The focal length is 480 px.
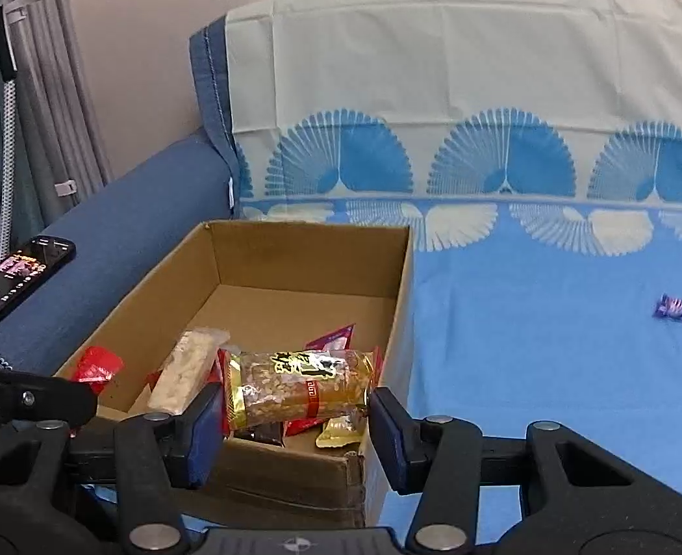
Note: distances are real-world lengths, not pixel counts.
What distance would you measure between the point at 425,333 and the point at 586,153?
0.47 m

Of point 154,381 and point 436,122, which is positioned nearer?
point 154,381

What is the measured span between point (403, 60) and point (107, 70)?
769mm

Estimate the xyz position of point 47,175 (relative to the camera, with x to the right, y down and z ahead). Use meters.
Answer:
(-0.641, -0.227, 0.913)

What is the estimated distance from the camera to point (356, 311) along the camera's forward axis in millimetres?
604

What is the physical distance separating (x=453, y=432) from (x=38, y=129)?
107.8 cm

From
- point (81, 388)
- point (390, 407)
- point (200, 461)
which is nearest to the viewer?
point (200, 461)

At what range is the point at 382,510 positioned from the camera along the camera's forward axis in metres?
0.38

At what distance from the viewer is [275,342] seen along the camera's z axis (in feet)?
1.85

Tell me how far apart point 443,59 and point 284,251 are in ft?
1.47

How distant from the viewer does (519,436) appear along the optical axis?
443 millimetres

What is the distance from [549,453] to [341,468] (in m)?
0.24

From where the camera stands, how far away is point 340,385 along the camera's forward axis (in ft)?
0.47

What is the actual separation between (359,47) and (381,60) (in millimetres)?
45

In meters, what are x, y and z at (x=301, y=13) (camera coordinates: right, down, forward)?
(-0.063, -0.476, 0.784)

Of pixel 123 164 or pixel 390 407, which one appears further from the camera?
pixel 123 164

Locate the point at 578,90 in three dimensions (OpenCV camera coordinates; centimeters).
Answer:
(42.0, -32.4, 73.4)

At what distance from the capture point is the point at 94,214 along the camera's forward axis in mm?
618

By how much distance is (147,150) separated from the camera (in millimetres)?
1154

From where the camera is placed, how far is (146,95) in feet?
3.54

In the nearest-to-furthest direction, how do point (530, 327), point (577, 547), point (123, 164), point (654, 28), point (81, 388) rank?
point (577, 547) < point (81, 388) < point (530, 327) < point (654, 28) < point (123, 164)

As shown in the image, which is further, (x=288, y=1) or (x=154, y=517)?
(x=288, y=1)

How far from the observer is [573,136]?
764 millimetres
